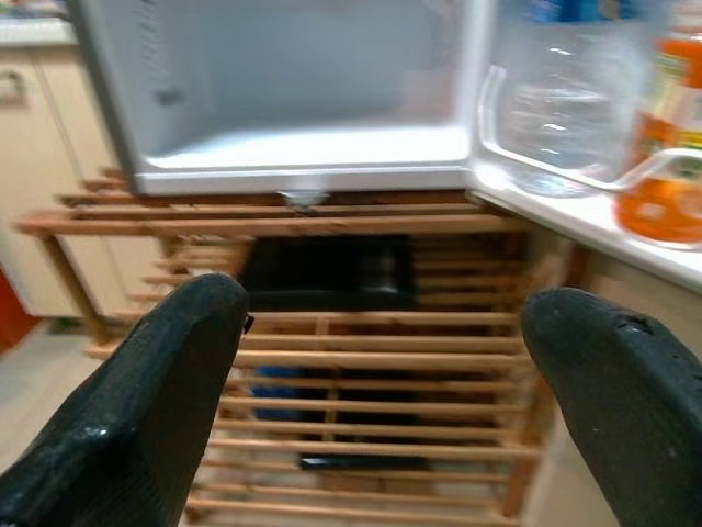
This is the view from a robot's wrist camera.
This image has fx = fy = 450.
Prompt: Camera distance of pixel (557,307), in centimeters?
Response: 9.0cm.

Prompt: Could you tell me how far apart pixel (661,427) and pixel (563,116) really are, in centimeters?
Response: 26.5cm.

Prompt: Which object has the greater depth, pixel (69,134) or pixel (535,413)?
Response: Pixel (69,134).

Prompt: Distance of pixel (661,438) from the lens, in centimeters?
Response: 6.3cm.

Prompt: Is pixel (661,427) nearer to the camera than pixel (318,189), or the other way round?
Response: Pixel (661,427).

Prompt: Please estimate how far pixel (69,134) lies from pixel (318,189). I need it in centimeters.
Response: 76.1cm.

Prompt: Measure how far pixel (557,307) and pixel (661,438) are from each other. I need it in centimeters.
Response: 3.2cm.

